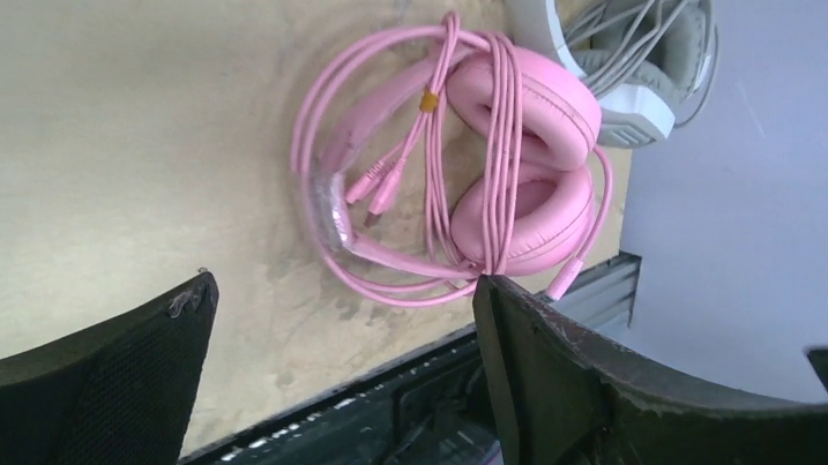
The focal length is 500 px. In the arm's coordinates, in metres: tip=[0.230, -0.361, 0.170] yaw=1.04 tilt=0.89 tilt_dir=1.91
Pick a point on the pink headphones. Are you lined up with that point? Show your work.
Pink headphones: pixel (523, 225)
Spot straight below the gripper: (186, 202)
Error right in the picture ≈ 0.190 m
Error up in the picture ≈ -0.025 m
Picture right, in the arm's axes = (cos(yaw), sin(yaw)) = (cos(1.04), sin(1.04)) = (0.506, 0.862)
Picture up, in the arm's axes = (-sin(yaw), cos(yaw)) = (-0.862, 0.506)
Move = error right × picture right + error up × picture up = 0.190 × (0.506, 0.862) + (-0.025) × (-0.862, 0.506) = (0.118, 0.151) m
Target = tip + move = (0.230, -0.361) + (0.118, 0.151) = (0.348, -0.210) m
Distance to move = √(0.118² + 0.151²) = 0.192 m
Lined up (within 0.02 m)? 0.192 ≥ 0.02, so no
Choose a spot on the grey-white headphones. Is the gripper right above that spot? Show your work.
Grey-white headphones: pixel (676, 55)
Spot straight below the gripper: (186, 202)
Error right in the picture ≈ 0.357 m
Error up in the picture ≈ 0.093 m
Picture right, in the arm's axes = (cos(yaw), sin(yaw)) = (cos(1.04), sin(1.04)) = (0.506, 0.862)
Picture up, in the arm's axes = (-sin(yaw), cos(yaw)) = (-0.862, 0.506)
Move = error right × picture right + error up × picture up = 0.357 × (0.506, 0.862) + 0.093 × (-0.862, 0.506) = (0.100, 0.355) m
Target = tip + move = (0.230, -0.361) + (0.100, 0.355) = (0.330, -0.006) m
Distance to move = √(0.100² + 0.355²) = 0.369 m
Lined up (within 0.02 m)? 0.369 ≥ 0.02, so no
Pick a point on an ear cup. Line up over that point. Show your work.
Ear cup: pixel (560, 119)
Spot straight below the gripper: (186, 202)
Error right in the picture ≈ 0.187 m
Error up in the picture ≈ 0.045 m
Picture right, in the arm's axes = (cos(yaw), sin(yaw)) = (cos(1.04), sin(1.04)) = (0.506, 0.862)
Picture up, in the arm's axes = (-sin(yaw), cos(yaw)) = (-0.862, 0.506)
Move = error right × picture right + error up × picture up = 0.187 × (0.506, 0.862) + 0.045 × (-0.862, 0.506) = (0.056, 0.184) m
Target = tip + move = (0.230, -0.361) + (0.056, 0.184) = (0.286, -0.177) m
Distance to move = √(0.056² + 0.184²) = 0.192 m
Lined up before the move (within 0.02 m)? 0.192 ≥ 0.02, so no
